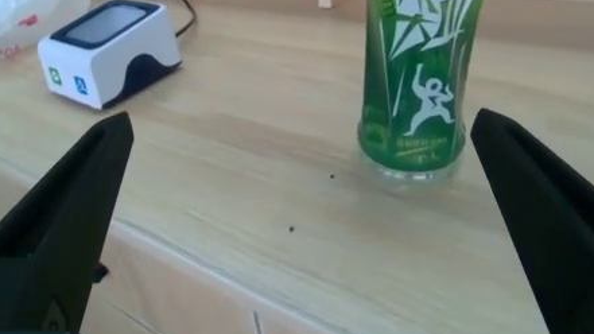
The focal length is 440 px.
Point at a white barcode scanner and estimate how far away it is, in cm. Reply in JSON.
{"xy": [107, 46], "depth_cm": 39.1}
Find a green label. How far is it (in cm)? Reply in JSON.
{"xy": [426, 37], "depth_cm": 22.3}
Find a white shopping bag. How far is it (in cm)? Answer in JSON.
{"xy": [33, 6], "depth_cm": 54.4}
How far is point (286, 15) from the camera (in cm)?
55.4
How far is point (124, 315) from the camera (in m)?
0.417
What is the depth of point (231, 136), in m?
0.353
